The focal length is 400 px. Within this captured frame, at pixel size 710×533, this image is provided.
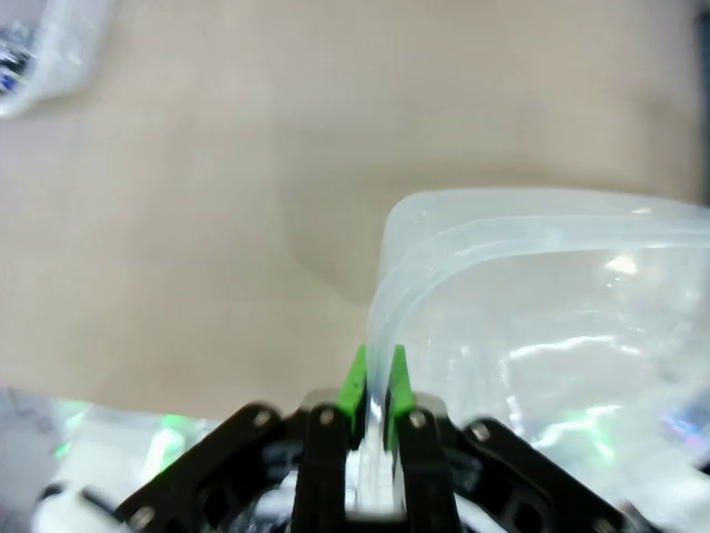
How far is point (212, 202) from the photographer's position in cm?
28.9

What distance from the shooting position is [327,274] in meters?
0.319

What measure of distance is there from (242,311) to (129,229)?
4.55 inches

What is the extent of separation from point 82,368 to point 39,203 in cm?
16.1

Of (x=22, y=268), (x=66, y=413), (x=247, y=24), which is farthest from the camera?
(x=66, y=413)

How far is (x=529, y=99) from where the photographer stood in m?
0.289

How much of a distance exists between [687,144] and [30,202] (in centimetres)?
65.5

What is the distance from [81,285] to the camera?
0.295 meters

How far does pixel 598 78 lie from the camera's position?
0.288 meters

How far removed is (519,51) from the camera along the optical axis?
0.903 ft

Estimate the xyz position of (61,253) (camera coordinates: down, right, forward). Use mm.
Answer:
(-16, -254, 283)

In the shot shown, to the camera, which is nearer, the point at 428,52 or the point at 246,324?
the point at 428,52

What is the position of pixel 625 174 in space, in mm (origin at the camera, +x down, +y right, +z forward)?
(-94, 261, 321)

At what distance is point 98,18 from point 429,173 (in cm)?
30.0

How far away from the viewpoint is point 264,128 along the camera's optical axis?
276mm

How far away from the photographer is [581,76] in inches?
11.25

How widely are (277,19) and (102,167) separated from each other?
17.6cm

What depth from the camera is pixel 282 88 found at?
268 mm

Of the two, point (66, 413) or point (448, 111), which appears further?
point (66, 413)

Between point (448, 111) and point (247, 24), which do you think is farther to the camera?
point (448, 111)

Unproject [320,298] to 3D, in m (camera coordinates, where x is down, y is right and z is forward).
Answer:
(0.021, -0.028, 0.325)

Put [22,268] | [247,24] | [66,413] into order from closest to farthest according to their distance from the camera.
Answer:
[247,24] → [22,268] → [66,413]

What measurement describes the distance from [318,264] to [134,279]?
155 millimetres
